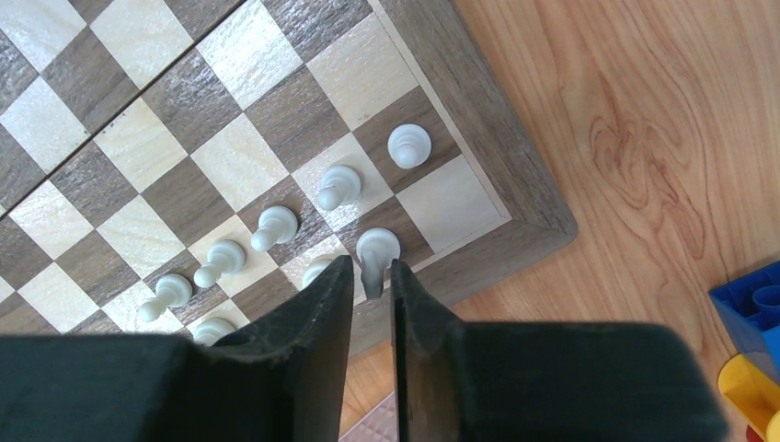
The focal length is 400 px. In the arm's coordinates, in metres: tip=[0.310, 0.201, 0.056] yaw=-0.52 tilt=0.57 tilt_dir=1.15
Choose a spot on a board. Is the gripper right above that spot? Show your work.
Board: pixel (291, 85)
Where the gripper would land: (372, 259)
Offset right in the picture ≈ -0.031 m
Offset up in the picture ≈ 0.065 m
Picture right, in the arm's axes = (cos(yaw), sin(yaw)) = (cos(-0.52), sin(-0.52)) = (0.868, -0.497)
Picture up, in the arm's axes = (-sin(yaw), cos(yaw)) = (0.497, 0.868)
Move = offset right * picture right + offset up * picture up = -0.031 * (0.868, -0.497) + 0.065 * (0.497, 0.868) = (0.005, 0.072) m
New position = tip + move = (0.310, 0.201) + (0.005, 0.072) = (0.315, 0.273) m
Distance to move = sqrt(0.005^2 + 0.072^2) = 0.072 m
Lined up (within 0.02 m)? 0.072 >= 0.02, so no
